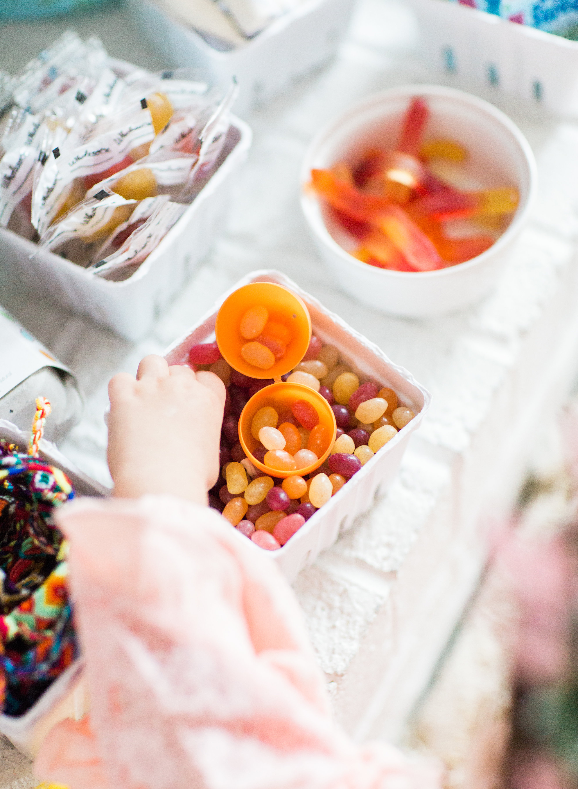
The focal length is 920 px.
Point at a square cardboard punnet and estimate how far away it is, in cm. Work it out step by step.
Pixel: (375, 466)
Edge pixels: (283, 274), (349, 528)
Apparent span = sqrt((349 - 283)^2 + (528 - 274)^2) = 262 px
Physical span ≈ 11.5 cm
Depth = focal length * physical span / apparent span = 920 * 11.5 / 262 = 40.4 cm
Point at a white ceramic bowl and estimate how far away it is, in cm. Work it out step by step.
Pixel: (482, 162)
Edge pixels: (385, 311), (456, 90)
Apparent span = sqrt((456 - 385)^2 + (311 - 90)^2) = 232 px
Physical span ≈ 12.4 cm
Depth = focal length * physical span / apparent span = 920 * 12.4 / 232 = 49.2 cm
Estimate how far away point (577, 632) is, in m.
0.51
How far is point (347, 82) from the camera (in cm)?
57.4
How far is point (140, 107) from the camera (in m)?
0.43
